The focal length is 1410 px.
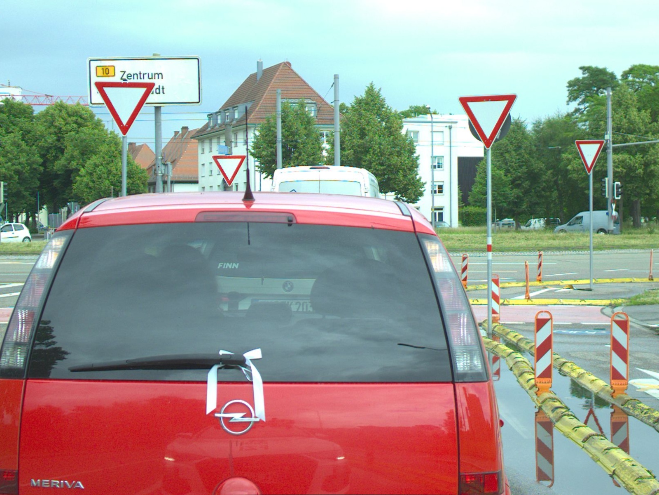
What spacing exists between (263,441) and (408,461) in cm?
41

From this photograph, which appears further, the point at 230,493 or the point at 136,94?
the point at 136,94

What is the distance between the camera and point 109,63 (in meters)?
23.0

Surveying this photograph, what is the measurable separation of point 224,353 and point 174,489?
1.33 feet

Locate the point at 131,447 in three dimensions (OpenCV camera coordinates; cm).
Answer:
(-55, 55, 392)

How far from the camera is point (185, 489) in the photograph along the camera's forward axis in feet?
12.8

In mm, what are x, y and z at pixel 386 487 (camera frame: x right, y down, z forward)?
(160, 664, 3945)

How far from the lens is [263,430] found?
387cm

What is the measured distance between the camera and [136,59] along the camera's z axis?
23.1 meters

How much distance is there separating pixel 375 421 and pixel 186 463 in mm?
536

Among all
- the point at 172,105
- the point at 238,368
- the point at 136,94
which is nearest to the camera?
the point at 238,368

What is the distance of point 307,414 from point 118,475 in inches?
21.9

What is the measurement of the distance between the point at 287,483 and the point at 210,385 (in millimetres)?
344

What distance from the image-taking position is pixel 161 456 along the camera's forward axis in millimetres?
3875

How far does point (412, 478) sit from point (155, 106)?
610 inches

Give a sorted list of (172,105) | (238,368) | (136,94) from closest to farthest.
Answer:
(238,368), (136,94), (172,105)

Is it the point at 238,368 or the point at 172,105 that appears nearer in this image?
the point at 238,368

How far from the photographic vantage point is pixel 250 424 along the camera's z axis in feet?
12.6

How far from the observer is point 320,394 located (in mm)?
3926

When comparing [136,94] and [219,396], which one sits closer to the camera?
[219,396]

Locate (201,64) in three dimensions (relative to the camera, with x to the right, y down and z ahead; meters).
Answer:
(-2.10, -2.98, 23.20)

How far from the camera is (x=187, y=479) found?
3910 millimetres

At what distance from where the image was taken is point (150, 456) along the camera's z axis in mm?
3883
